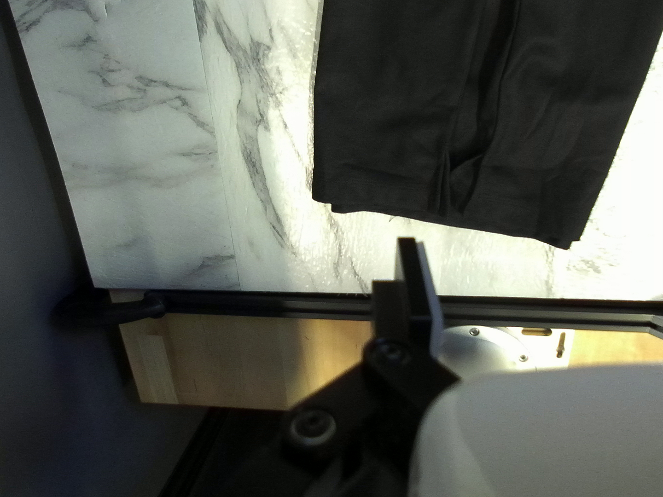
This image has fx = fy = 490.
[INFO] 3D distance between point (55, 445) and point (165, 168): 31.1cm
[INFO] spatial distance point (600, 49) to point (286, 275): 32.0cm
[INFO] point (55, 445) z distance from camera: 52.5cm
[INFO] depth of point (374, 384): 10.4cm
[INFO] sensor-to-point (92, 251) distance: 51.6cm
